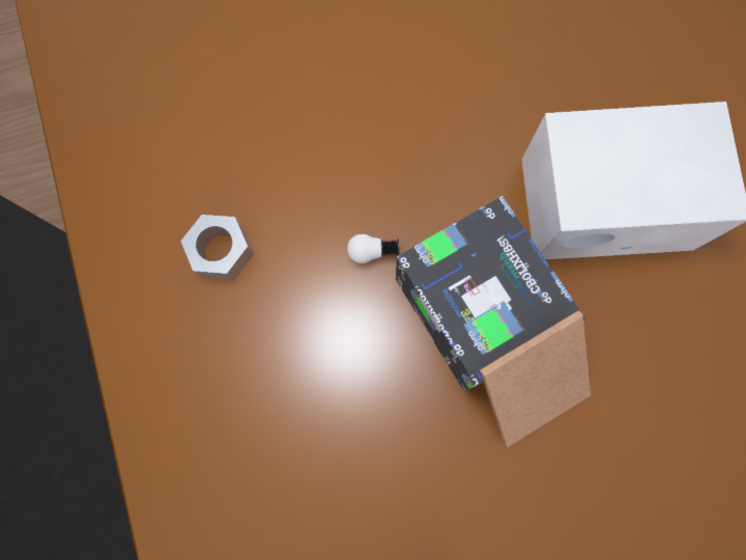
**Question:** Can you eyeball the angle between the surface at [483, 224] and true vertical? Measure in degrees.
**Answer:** 90

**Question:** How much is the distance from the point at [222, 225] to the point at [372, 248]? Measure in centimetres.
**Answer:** 10.0

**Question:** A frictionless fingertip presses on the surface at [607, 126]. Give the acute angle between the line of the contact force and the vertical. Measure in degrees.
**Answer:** 0

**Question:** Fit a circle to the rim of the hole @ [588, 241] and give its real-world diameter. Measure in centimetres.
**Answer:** 3.0

